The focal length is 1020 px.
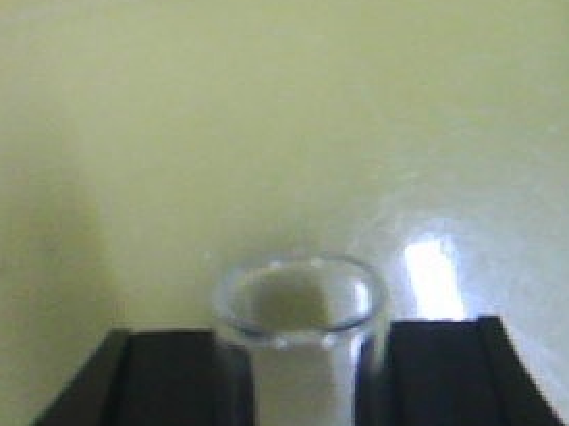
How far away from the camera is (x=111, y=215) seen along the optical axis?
163 millimetres

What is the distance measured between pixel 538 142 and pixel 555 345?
0.112 ft

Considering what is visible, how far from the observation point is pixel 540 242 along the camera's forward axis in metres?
0.172

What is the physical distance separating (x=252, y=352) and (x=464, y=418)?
0.028m

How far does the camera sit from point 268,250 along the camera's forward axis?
16.6 centimetres

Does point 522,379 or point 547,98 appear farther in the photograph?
point 547,98

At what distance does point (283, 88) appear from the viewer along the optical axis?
0.548 feet

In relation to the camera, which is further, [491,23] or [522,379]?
[491,23]

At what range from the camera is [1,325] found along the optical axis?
0.160 metres

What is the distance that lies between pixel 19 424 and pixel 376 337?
7.4 centimetres

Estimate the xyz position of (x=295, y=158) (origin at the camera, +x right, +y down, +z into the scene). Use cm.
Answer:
(0.2, -0.9, 16.7)

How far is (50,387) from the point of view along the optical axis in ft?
0.525

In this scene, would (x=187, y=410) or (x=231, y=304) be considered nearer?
(x=187, y=410)

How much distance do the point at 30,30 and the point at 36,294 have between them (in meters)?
0.041

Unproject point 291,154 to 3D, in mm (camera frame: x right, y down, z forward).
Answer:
(1, -10, 167)

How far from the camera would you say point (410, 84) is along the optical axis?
17.0 cm

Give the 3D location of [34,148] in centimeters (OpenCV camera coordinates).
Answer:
(-3.9, -1.0, 16.1)

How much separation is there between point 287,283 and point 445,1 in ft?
0.179

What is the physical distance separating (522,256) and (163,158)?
0.062m

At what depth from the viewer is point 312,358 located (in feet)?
0.371

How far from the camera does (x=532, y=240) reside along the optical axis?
0.172 meters
